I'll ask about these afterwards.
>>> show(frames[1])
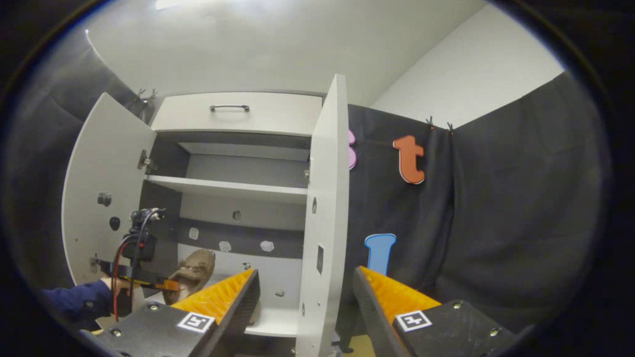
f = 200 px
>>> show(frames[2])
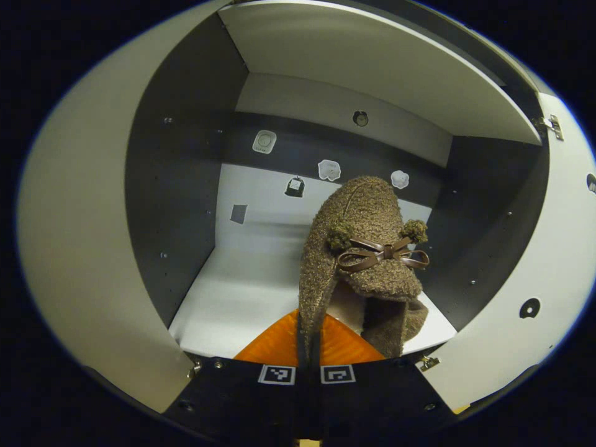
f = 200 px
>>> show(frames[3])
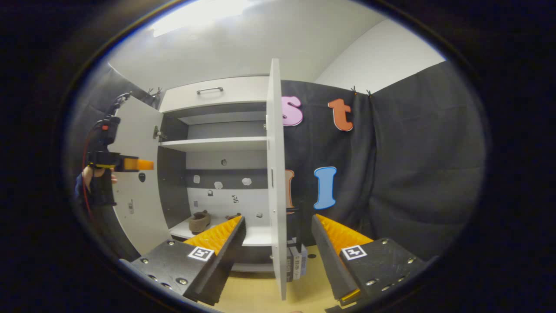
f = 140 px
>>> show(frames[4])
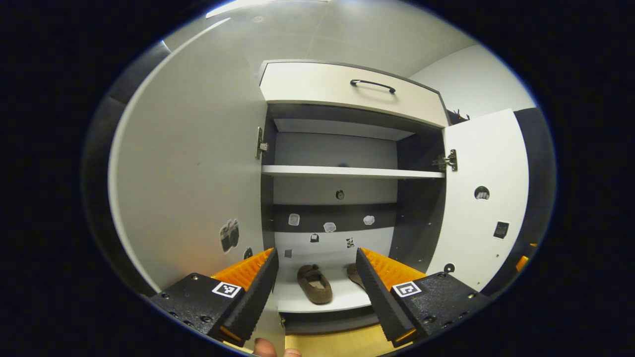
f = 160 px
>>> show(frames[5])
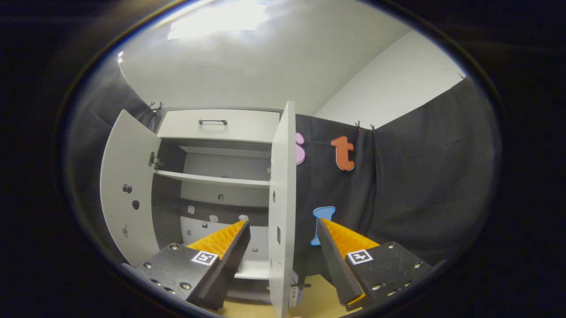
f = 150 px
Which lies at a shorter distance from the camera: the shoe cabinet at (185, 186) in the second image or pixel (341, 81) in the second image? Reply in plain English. The shoe cabinet at (185, 186) in the second image and pixel (341, 81) in the second image differ in depth, and the closer of them is the shoe cabinet at (185, 186) in the second image.
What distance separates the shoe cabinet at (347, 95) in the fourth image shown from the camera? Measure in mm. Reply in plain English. The camera is separated from the shoe cabinet at (347, 95) in the fourth image shown by 300 millimetres.
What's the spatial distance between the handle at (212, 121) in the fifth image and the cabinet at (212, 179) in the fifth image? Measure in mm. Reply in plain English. The vector from the handle at (212, 121) in the fifth image to the cabinet at (212, 179) in the fifth image has a length of 233 millimetres.
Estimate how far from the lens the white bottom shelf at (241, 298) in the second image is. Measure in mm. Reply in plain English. From the look of it, the white bottom shelf at (241, 298) in the second image is 298 millimetres from the camera.
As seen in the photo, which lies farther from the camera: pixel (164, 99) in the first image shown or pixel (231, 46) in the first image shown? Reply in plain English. Seen from the camera, of pixel (164, 99) in the first image shown and pixel (231, 46) in the first image shown the further one is pixel (231, 46) in the first image shown.
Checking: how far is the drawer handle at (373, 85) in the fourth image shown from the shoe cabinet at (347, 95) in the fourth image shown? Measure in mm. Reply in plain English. A string stretched from the drawer handle at (373, 85) in the fourth image shown to the shoe cabinet at (347, 95) in the fourth image shown would measure 86 millimetres.
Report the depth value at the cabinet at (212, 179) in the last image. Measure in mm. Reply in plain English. Looking through the camera, the cabinet at (212, 179) in the last image is about 416 millimetres away.
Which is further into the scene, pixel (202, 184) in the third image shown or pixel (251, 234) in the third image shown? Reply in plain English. When pixel (202, 184) in the third image shown and pixel (251, 234) in the third image shown are compared by camera distance, the farther is pixel (202, 184) in the third image shown.
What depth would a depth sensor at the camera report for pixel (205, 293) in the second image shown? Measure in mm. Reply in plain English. The distance from the camera to pixel (205, 293) in the second image shown is 287 millimetres.
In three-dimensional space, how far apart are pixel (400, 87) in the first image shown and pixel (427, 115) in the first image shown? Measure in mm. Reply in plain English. Straight-line distance, pixel (400, 87) in the first image shown to pixel (427, 115) in the first image shown: 620 millimetres.
